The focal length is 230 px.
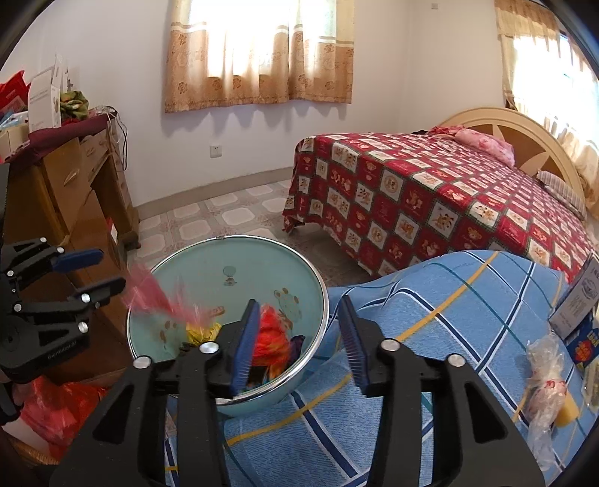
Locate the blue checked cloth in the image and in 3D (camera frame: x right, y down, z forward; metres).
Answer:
(434,320), at (0.134, 0.073, 0.188)

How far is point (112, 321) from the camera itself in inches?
17.13

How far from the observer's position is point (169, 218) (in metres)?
1.42

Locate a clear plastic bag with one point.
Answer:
[547, 375]

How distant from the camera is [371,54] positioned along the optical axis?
1.60 metres

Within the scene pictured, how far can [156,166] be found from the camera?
1.29 m

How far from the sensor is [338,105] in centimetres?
180.4

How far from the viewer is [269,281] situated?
33.4 centimetres

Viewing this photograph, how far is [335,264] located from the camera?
1.13 m

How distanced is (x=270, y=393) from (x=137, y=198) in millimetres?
1671

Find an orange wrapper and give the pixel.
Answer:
(275, 337)

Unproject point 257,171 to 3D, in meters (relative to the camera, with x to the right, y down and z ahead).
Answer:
(-0.309, -0.602, 1.784)

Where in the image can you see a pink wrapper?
[157,296]

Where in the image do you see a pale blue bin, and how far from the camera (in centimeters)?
(228,262), 32.3 centimeters

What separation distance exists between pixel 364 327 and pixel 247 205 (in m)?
1.58

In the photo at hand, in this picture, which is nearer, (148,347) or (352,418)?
(352,418)

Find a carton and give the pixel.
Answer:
[577, 300]

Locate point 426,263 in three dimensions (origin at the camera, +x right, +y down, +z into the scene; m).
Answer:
(0.184, 0.025, 0.288)

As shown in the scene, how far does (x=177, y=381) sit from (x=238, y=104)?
162.8 cm

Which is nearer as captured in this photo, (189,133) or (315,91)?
(189,133)

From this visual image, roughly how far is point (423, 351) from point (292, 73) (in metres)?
1.78

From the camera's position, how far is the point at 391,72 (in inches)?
72.42

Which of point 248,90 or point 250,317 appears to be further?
point 248,90
